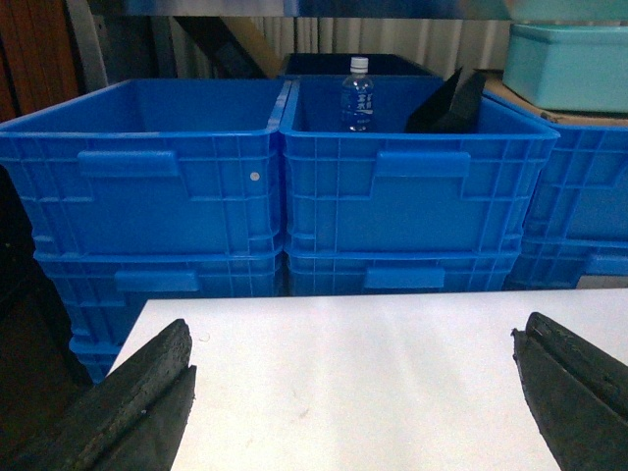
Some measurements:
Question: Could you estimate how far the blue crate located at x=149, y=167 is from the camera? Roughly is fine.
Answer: 421 mm

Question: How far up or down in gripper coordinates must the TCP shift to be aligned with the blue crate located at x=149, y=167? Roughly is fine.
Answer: 73 mm down

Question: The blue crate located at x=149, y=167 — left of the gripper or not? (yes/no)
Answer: yes

